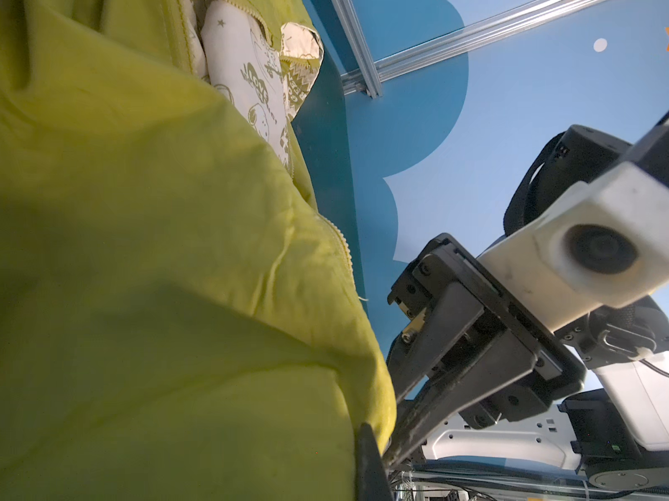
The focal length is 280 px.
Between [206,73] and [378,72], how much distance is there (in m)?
0.613

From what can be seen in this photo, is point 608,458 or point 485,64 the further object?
point 485,64

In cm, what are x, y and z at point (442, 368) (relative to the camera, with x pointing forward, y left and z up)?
(13.4, -5.5, -5.6)

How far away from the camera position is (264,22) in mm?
291

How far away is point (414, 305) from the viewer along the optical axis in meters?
0.170

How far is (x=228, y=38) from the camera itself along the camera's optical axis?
25.0cm

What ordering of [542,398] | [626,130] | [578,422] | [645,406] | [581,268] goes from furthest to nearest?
[626,130], [578,422], [645,406], [542,398], [581,268]

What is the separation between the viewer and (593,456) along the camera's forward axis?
1.002 ft

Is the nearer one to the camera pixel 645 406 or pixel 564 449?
pixel 645 406

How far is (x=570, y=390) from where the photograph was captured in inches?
5.02

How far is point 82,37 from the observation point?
0.410 feet

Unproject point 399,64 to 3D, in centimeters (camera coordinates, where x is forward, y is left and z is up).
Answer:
(73.1, -16.6, 43.0)

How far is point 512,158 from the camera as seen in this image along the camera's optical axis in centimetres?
65.6

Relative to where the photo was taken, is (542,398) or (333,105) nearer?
(542,398)

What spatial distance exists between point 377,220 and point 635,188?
684 mm

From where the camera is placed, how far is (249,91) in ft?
0.874

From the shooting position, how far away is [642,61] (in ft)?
1.916

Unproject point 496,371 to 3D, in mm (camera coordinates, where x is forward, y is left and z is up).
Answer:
(123, -76, -53)

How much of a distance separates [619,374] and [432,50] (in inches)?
28.82

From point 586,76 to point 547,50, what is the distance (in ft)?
0.327

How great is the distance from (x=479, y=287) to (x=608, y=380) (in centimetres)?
21.5

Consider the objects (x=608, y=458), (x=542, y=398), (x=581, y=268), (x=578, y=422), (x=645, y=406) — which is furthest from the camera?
(x=578, y=422)

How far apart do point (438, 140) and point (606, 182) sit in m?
0.705
